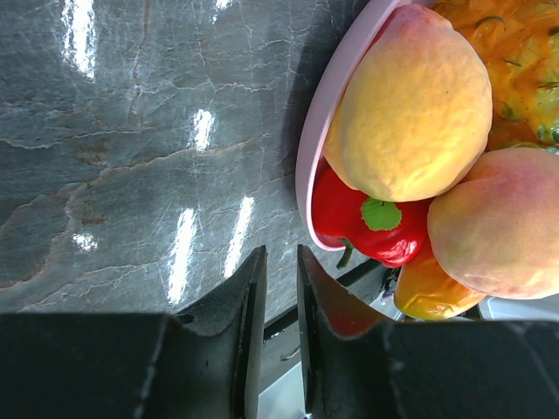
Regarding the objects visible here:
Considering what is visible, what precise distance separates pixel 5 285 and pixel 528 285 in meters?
0.203

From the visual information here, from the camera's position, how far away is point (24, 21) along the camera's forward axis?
84 mm

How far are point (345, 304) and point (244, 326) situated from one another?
0.085 ft

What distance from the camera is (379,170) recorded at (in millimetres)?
145

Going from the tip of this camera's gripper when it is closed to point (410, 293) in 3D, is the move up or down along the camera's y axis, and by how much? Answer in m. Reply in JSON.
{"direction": "down", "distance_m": 0.036}

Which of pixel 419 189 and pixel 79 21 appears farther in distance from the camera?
pixel 419 189

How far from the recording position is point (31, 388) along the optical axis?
2.9 cm

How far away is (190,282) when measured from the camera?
194mm

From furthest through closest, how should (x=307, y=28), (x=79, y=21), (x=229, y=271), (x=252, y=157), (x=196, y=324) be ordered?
(x=229, y=271), (x=252, y=157), (x=307, y=28), (x=79, y=21), (x=196, y=324)

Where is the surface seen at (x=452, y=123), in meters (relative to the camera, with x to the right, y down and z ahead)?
(0.064, -0.033, 0.130)

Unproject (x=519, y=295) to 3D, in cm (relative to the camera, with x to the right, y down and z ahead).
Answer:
(10.6, 3.8, 15.2)

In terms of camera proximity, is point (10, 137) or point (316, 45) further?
point (316, 45)

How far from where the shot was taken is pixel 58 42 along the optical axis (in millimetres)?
91

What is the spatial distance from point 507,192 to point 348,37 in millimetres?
93

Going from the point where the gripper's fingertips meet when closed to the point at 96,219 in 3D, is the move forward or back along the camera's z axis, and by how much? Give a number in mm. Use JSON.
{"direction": "back", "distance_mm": 20}

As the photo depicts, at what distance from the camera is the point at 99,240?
0.444ft

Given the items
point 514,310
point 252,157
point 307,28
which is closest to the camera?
point 307,28

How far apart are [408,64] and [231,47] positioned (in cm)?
6.8

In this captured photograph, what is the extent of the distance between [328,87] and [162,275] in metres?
0.122

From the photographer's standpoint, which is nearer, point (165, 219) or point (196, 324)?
point (196, 324)

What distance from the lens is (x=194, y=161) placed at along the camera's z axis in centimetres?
14.8

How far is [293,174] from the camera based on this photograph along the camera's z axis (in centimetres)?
20.9

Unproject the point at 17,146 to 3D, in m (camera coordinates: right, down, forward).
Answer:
(-0.077, -0.019, 0.098)

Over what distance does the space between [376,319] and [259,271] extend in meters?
0.048

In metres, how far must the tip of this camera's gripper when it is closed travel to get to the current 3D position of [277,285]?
0.143

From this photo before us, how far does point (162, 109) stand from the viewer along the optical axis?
124mm

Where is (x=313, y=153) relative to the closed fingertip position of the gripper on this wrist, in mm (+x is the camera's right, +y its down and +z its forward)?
(15, -45, 9)
